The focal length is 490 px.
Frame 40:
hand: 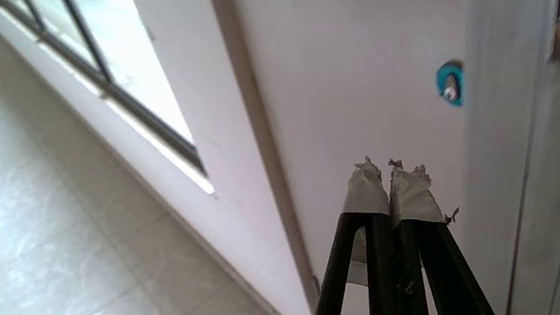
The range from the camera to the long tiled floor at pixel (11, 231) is 2.57m.
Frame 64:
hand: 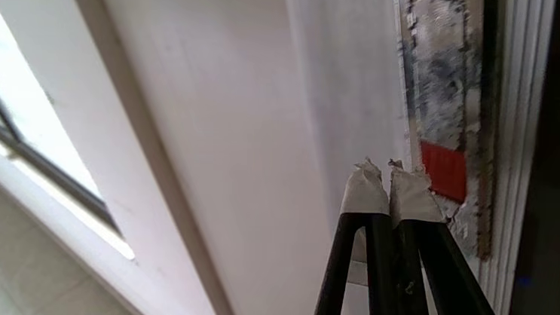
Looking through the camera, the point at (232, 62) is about 0.54m away.
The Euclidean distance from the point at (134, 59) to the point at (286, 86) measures 0.31m.
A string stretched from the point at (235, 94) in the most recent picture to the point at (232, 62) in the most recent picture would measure 0.04m.
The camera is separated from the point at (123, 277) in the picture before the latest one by 2.13m.
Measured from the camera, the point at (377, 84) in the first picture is 0.60m away.
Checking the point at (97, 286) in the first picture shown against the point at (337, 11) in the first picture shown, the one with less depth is the point at (337, 11) in the first picture shown.
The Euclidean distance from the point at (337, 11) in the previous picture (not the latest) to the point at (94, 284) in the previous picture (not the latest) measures 1.91m.
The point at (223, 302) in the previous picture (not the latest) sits 1.88m from the camera.
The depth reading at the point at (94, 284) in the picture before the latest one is 2.14m.
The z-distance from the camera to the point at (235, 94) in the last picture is 0.57m.
